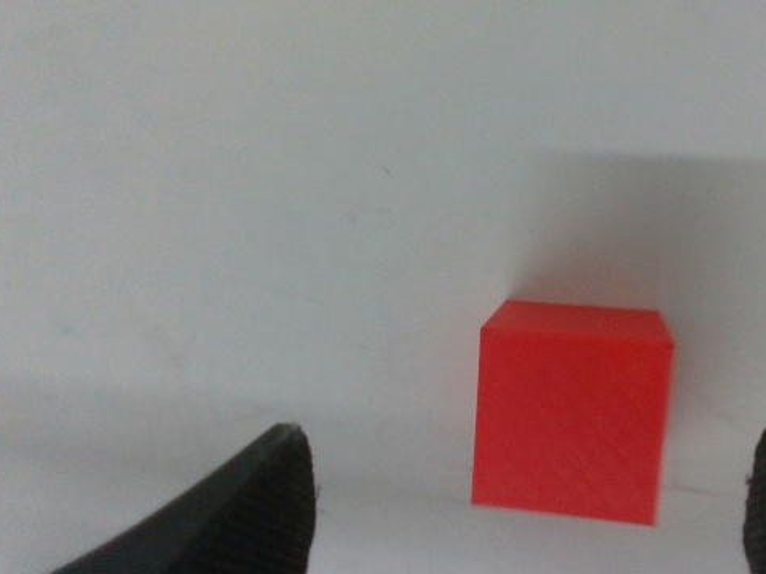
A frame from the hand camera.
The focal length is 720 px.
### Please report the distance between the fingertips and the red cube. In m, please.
0.063 m

